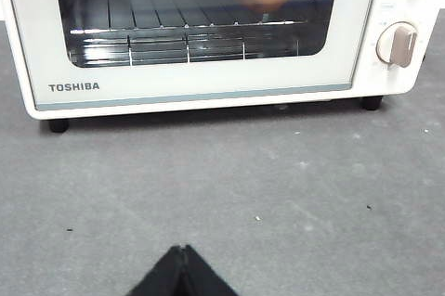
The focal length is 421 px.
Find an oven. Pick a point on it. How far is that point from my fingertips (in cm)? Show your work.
Where the fingertips would meet: at (184, 275), depth ~ 12.3 cm
Oven: at (202, 94), depth ~ 38.1 cm
Ahead = object depth - fingertip depth = 38.1 - 12.3 = 25.8 cm
Right of the fingertips ~ 1.9 cm
Down from the fingertips ~ -10.2 cm
Straight-line distance = sqrt(ahead**2 + right**2 + down**2) = sqrt(25.8**2 + 1.9**2 + (-10.2)**2) = 27.8 cm
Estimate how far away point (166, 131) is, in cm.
40.2
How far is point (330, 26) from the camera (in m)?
0.361
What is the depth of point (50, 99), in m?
0.362
